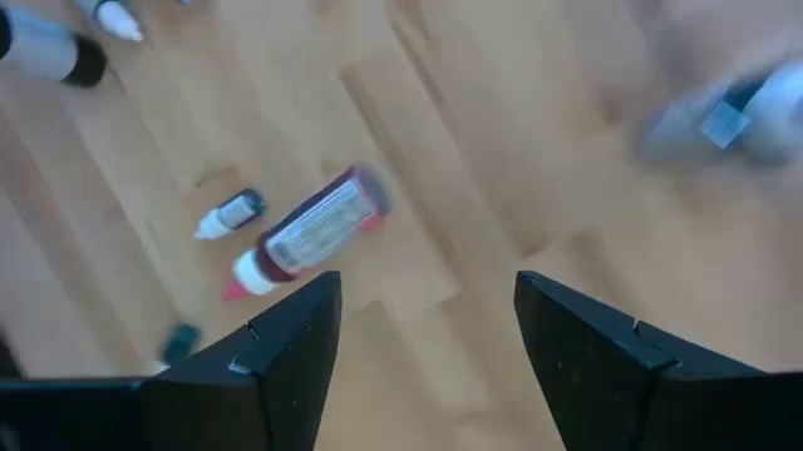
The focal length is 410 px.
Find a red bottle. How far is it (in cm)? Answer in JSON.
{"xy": [344, 211], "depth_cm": 22.4}
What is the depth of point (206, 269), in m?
0.28
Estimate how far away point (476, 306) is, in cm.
25.2
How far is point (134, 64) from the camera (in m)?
0.27
